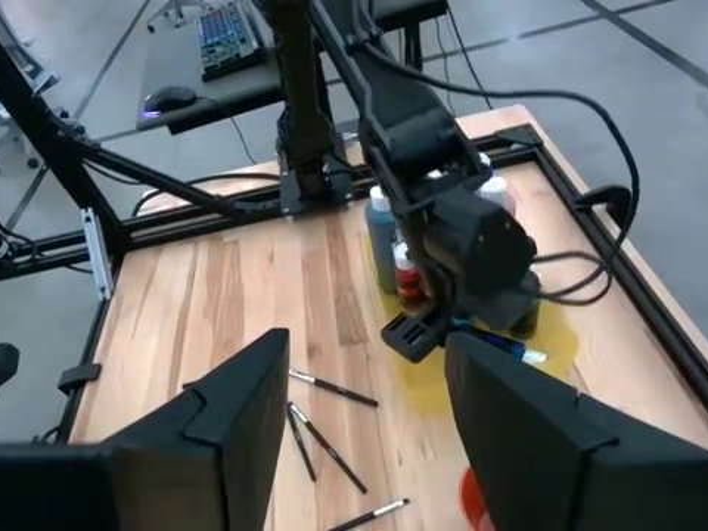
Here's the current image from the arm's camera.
Operator: What's the camera depth reading for pixel (134, 397)? [inches]
Robot: 24.2 inches
Operator: In this photo, does pixel (643, 207) lie less than 40 inches from the point the shot was taken from? Reply YES or NO.
Robot: NO
Operator: how far away is pixel (264, 42) from the camera in this shot
[inches]
Robot: 44.7 inches
Operator: If I'm looking through this camera, how far away is pixel (196, 221)? [inches]
Robot: 32.9 inches
Operator: How far is it from pixel (646, 313) over to pixel (264, 42)? [inches]
Robot: 38.6 inches
Operator: What's the z-distance of pixel (123, 129) from the camera? [inches]
Robot: 115.0 inches
